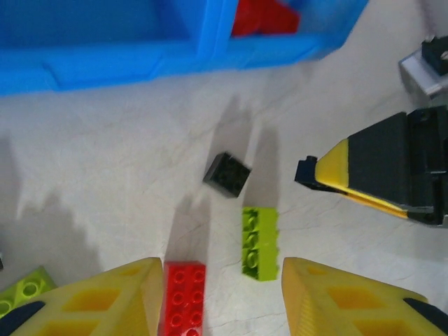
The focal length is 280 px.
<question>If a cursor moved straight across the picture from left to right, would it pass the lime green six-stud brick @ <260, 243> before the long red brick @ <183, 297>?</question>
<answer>No.</answer>
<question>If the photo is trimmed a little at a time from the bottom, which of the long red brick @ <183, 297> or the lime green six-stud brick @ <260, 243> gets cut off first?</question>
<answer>The long red brick.</answer>
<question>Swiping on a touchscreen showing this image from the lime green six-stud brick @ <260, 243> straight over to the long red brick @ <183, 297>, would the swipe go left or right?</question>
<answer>Left.</answer>
